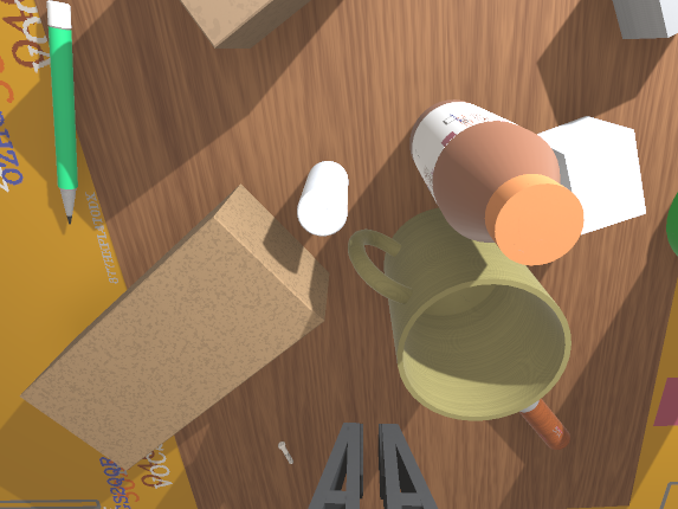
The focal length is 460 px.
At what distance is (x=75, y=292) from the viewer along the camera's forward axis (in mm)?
354

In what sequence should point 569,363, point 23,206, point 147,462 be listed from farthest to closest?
point 147,462, point 569,363, point 23,206

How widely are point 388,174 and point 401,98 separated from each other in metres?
0.05

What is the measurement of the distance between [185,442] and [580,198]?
37.4cm

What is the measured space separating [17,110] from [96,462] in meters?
0.32

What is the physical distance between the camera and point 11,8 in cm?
27.2

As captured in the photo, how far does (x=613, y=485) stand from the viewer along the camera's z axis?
422mm

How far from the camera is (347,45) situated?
27.5cm

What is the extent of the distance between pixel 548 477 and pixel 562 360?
24.9 cm

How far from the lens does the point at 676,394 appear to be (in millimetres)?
378

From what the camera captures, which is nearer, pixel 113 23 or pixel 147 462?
pixel 113 23

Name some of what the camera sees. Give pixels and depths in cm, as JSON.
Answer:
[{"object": "marker", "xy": [63, 101], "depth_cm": 28.2}, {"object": "battery", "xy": [547, 425], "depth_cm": 36.8}, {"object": "box", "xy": [186, 333], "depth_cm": 28.5}, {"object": "cylinder", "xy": [324, 199], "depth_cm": 24.6}, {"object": "block", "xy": [599, 169], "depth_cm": 24.9}, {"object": "mug", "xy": [467, 328], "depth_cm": 32.6}]

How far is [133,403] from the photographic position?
1.015ft

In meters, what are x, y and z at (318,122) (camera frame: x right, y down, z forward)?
(-0.013, -0.086, 0.294)

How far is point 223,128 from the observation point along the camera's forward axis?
0.976ft

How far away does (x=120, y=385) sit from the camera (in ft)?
0.99

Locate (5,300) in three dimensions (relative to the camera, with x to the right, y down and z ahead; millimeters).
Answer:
(-260, 35, 358)

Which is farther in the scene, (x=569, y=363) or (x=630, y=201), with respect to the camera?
(x=569, y=363)
